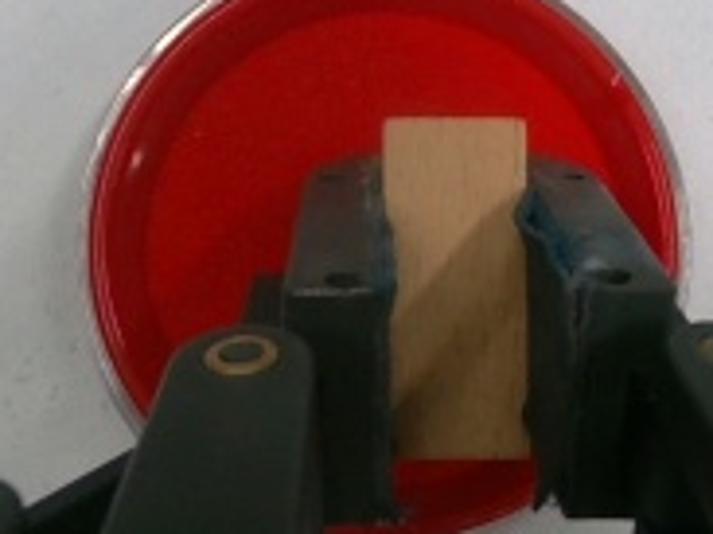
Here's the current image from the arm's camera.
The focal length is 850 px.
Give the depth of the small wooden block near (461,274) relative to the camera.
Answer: about 3.8 inches
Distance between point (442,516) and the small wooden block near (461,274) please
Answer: about 1.2 inches
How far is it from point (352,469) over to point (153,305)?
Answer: about 1.6 inches
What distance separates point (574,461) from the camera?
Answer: about 3.3 inches
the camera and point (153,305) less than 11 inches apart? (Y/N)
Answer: Y
